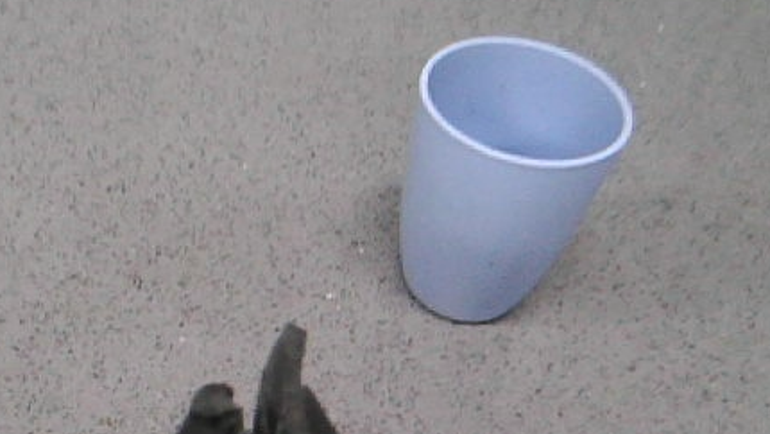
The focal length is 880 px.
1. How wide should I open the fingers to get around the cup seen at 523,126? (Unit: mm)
69 mm.
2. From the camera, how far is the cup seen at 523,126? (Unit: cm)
37.6 cm.
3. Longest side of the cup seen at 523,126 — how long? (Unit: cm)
11.7 cm.
